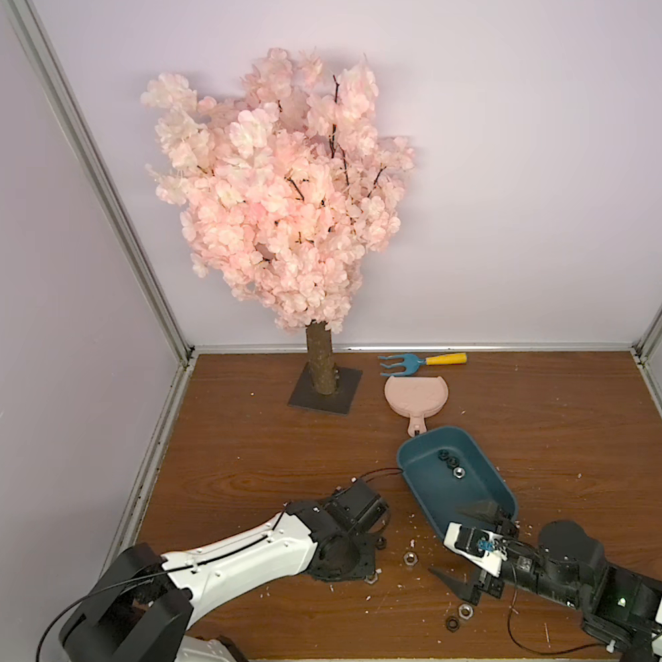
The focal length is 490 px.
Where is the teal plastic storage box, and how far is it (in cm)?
(440, 468), 101.3 cm
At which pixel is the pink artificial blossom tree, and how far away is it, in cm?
(283, 176), 65.5 cm
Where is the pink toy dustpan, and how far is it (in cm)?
(418, 399), 112.8 cm
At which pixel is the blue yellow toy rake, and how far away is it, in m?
(411, 363), 1.204 m
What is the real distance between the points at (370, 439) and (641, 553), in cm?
56.9
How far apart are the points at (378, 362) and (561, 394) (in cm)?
44.1
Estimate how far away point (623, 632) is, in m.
0.552
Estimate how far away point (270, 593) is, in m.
0.857
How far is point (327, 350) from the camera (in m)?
1.052
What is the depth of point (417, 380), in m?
1.171
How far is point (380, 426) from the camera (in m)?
1.083
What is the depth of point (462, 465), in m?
1.011
